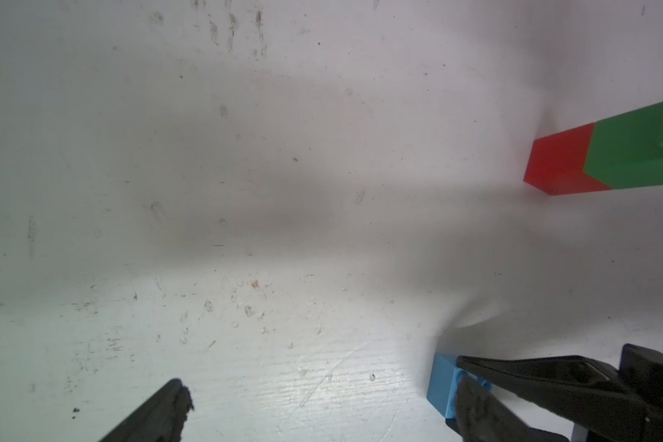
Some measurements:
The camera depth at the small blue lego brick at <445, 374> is 182 mm.
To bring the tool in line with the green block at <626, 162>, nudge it right.
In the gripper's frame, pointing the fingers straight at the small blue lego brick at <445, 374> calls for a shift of 83 mm right and 70 mm down.
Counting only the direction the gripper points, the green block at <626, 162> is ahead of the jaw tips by 90 mm.
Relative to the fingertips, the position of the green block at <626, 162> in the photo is higher.
